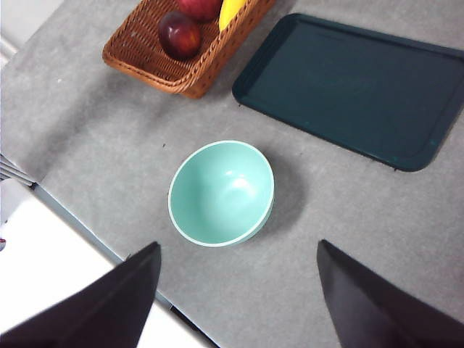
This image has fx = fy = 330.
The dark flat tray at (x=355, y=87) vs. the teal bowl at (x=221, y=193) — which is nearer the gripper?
The closer one is the teal bowl.
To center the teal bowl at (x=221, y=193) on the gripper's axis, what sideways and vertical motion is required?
Shift 0.021 m left and 0.099 m down.
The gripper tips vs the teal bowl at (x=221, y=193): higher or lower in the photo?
The gripper tips are lower in the photo.
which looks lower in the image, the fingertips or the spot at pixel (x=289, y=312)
The spot at pixel (x=289, y=312) is lower in the image.
